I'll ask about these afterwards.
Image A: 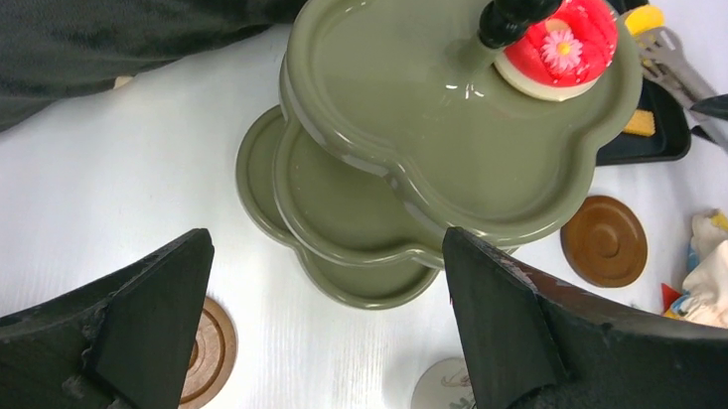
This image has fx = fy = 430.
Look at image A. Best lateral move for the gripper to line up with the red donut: right.
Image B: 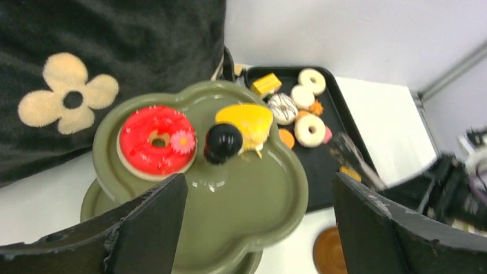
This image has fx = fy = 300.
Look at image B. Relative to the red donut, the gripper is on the right.
